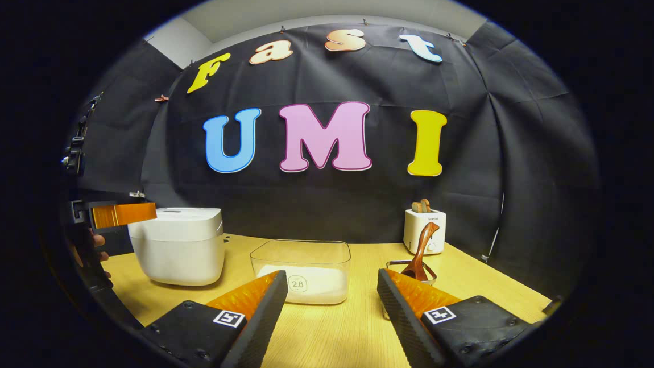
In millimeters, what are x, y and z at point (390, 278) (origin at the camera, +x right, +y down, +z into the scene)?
(49, 80, 114)

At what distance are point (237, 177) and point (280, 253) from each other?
0.46 m

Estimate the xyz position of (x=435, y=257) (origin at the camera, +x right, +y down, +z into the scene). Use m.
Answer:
(0.370, 0.277, 0.496)

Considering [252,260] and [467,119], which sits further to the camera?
[467,119]

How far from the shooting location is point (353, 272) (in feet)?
1.46

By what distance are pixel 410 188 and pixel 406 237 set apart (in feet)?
0.73

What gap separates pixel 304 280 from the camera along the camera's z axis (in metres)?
0.27

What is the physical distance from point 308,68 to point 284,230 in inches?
33.26

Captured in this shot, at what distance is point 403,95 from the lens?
62.8cm

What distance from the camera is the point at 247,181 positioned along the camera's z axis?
744 millimetres

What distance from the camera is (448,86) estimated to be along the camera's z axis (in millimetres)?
590

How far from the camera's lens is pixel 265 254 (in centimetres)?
38.8

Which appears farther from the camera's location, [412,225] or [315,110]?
[315,110]

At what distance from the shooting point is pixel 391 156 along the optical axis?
0.67m

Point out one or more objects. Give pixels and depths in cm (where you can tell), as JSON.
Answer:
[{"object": "cooker", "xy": [179, 243], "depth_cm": 26.1}, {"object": "wire chopstick holder", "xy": [409, 264]}, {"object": "white toaster", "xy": [413, 227], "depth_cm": 58.5}]

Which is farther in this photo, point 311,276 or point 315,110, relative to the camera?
point 315,110

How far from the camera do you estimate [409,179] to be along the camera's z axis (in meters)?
0.68

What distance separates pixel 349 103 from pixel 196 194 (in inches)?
34.69
